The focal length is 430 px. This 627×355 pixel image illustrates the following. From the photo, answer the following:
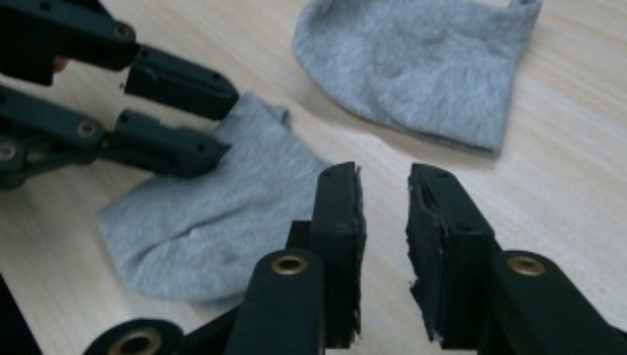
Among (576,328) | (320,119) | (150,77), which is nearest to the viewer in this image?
(576,328)

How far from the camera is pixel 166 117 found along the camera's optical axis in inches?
8.03

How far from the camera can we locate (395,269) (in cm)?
15.0

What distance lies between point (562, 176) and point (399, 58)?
0.08 m

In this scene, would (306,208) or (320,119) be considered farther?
(320,119)

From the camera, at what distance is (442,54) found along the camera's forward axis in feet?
0.59

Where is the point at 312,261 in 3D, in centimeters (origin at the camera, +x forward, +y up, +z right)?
(6.9, -1.3, 0.0)

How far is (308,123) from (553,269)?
13.5 cm

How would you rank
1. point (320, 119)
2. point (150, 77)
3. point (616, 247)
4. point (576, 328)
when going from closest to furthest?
point (576, 328), point (616, 247), point (150, 77), point (320, 119)

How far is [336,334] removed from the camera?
3.03 inches

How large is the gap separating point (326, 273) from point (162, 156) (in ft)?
0.34

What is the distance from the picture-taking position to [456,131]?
0.16m

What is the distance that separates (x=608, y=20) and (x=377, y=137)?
0.12 meters

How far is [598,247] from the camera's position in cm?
13.9

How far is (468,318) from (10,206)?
0.20 metres

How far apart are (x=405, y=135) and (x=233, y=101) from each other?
0.07m

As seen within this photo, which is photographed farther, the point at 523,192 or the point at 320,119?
the point at 320,119

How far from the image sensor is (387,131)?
17.8cm

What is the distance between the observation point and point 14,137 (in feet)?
0.45

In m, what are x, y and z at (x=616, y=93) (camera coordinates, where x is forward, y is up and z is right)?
(0.166, 0.035, 0.125)

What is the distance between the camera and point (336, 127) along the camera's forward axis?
18.4cm

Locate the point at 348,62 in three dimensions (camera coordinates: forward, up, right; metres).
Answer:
(0.191, 0.052, 0.016)

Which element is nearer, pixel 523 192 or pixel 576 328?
pixel 576 328
